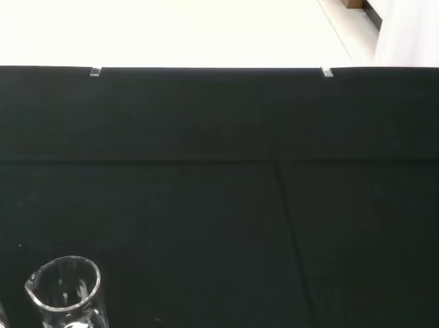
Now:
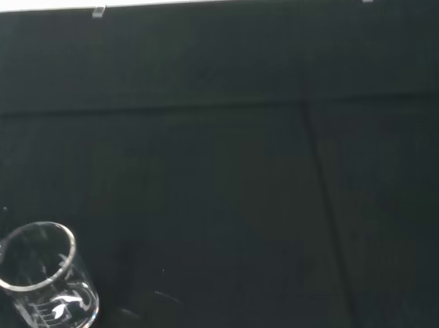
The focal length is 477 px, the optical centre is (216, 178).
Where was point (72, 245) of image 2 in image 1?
[98, 276]
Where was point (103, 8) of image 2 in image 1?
[99, 70]
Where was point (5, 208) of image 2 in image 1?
[20, 245]
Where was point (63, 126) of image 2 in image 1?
[68, 174]
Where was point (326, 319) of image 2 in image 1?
out of view
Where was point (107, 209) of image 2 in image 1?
[111, 248]
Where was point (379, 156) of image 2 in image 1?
[336, 210]
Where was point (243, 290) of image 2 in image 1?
[229, 318]
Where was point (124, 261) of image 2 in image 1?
[128, 292]
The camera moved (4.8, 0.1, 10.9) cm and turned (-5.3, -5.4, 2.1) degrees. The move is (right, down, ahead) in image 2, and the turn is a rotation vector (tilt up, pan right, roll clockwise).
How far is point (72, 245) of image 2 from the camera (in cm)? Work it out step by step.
In image 1: (98, 276)
Lens distortion: small
Corrected for the turn = (98, 276) rotated by (5.3, 5.4, -2.1) degrees = (149, 233)
Parallax in x = 149 − 72 = 77 px
Pixels from centre = 149 − 216 = -67 px
Depth = (focal length × move right − pixels from centre × move ahead) ÷ parallax = (477 × 4.8 − (-67) × 10.9) ÷ 77 = (2289.6 − (-730.3)) ÷ 77 = 3019.9 ÷ 77 = 39.2 cm
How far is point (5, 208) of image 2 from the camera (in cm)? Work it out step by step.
In image 1: (20, 245)
Lens distortion: small
Corrected for the turn = (20, 245) rotated by (5.3, 5.4, -2.1) degrees = (74, 205)
Parallax in x = 74 − 5 = 69 px
Pixels from centre = 74 − 216 = -142 px
Depth = (focal length × move right − pixels from centre × move ahead) ÷ parallax = (477 × 4.8 − (-142) × 10.9) ÷ 69 = (2289.6 − (-1547.8)) ÷ 69 = 3837.4 ÷ 69 = 55.6 cm
